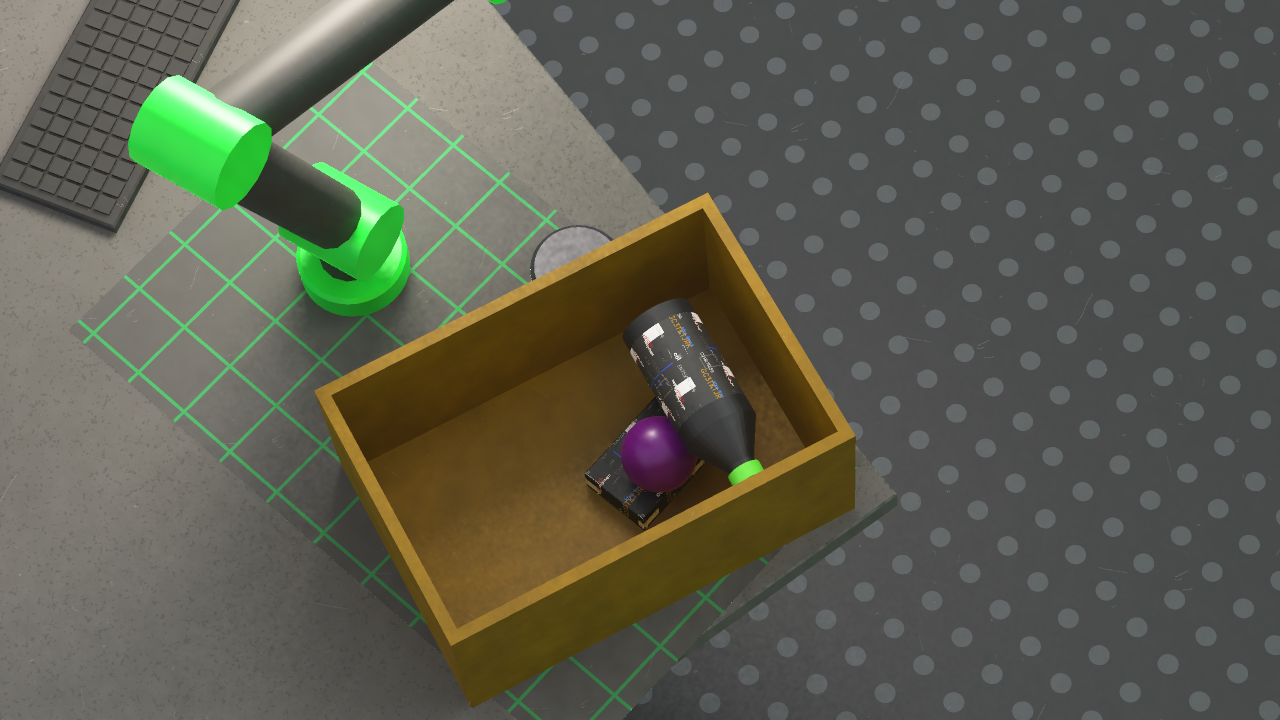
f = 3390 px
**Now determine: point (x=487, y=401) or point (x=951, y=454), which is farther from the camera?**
Point (x=951, y=454).

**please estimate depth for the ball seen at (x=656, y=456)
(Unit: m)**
Approximately 2.91 m.

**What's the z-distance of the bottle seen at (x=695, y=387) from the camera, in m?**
Approximately 2.88 m.

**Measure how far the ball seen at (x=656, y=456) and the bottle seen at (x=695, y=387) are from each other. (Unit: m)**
Approximately 0.07 m.

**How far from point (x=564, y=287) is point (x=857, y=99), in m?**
Approximately 1.21 m.

